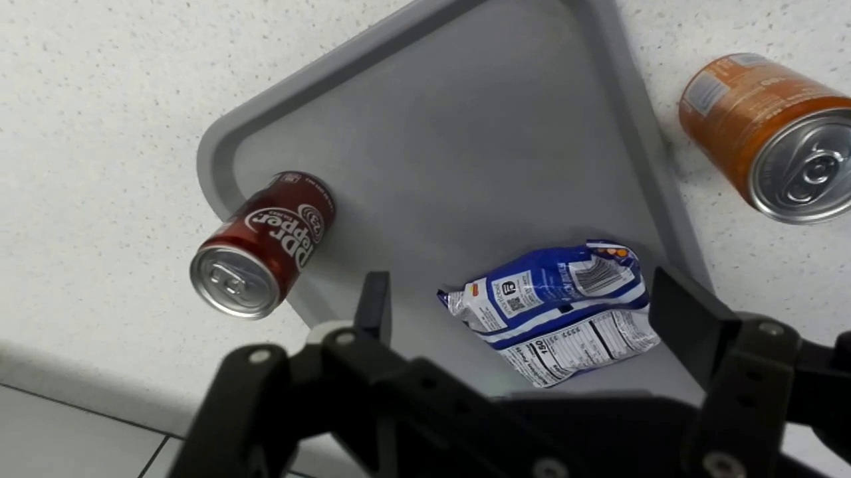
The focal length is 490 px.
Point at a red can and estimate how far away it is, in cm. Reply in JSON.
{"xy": [252, 257], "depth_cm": 26.9}
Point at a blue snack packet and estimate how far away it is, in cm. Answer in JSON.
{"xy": [556, 306], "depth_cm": 33.6}
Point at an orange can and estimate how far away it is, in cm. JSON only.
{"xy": [763, 118], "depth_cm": 21.1}
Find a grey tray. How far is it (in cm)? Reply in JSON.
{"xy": [468, 121], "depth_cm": 31.2}
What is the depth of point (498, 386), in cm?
42.8
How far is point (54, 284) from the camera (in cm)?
44.7
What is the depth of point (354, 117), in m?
0.324
